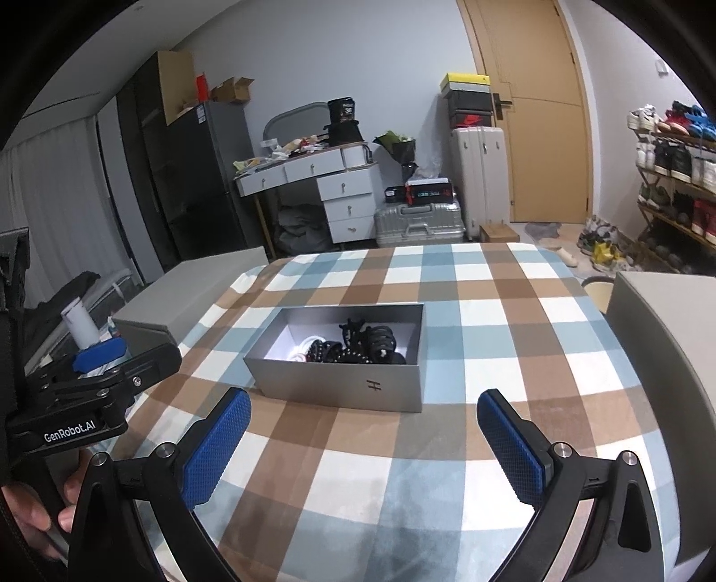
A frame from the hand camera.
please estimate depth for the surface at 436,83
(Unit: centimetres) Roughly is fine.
142 cm
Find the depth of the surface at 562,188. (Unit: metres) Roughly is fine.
1.62 m
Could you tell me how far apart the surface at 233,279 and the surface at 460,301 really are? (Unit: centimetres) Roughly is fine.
50 cm
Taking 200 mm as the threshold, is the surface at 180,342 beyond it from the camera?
yes
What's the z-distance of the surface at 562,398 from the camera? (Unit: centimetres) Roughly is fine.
22 cm
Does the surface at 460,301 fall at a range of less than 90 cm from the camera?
yes
